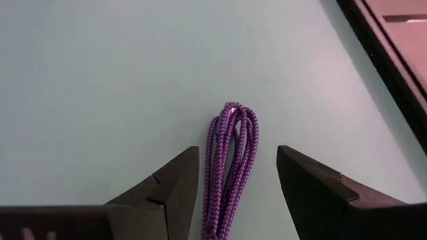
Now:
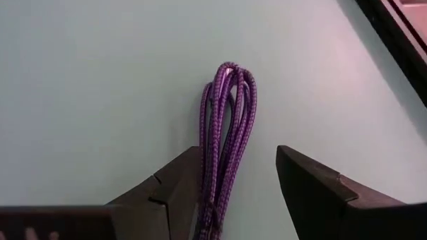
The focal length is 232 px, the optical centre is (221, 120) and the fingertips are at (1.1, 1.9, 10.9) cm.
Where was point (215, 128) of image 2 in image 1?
[220, 160]
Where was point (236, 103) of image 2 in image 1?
[240, 137]
